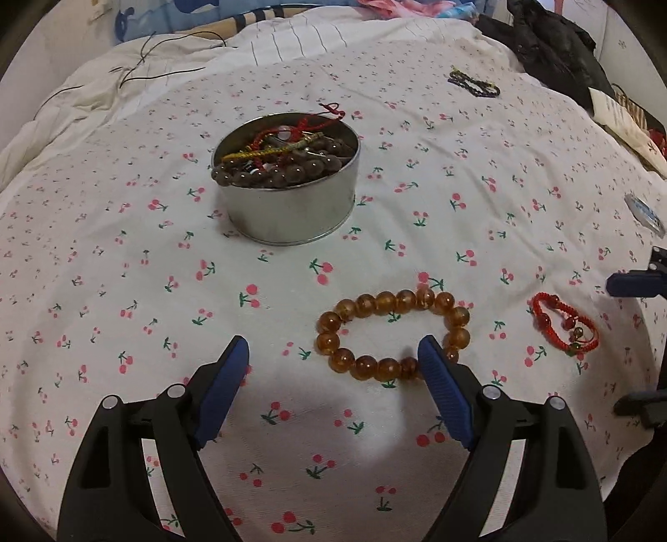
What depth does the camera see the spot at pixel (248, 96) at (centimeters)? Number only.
30.1
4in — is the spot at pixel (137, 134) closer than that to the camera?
No.
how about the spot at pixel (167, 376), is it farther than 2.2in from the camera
Yes.
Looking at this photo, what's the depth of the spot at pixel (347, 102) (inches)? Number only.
10.3
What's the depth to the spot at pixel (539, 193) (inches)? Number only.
7.1
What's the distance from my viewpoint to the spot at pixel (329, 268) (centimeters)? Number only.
15.5
